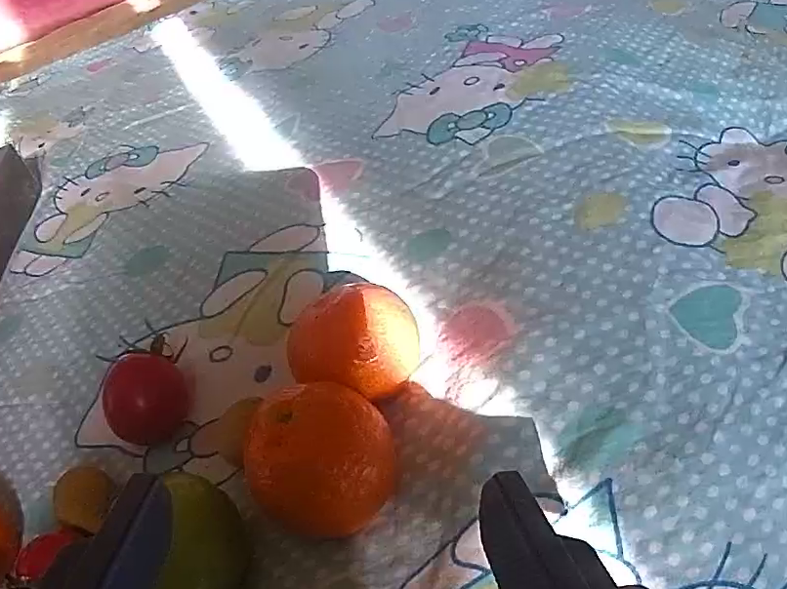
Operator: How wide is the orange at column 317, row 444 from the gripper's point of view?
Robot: 38 millimetres or so.
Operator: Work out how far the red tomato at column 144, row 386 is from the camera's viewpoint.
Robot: It's 197 millimetres away.
